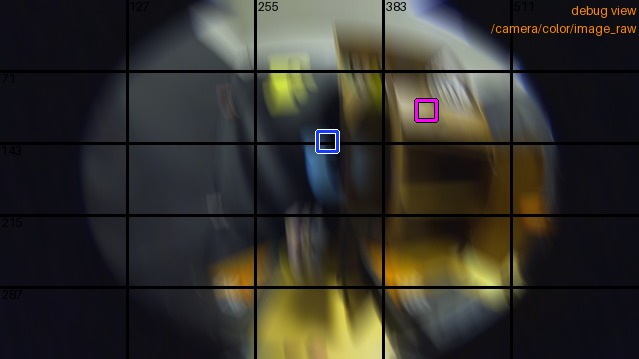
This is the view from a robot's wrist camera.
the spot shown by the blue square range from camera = 32.9 inches.
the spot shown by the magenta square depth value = 13.7 inches.
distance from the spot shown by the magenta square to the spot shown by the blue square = 21.9 inches.
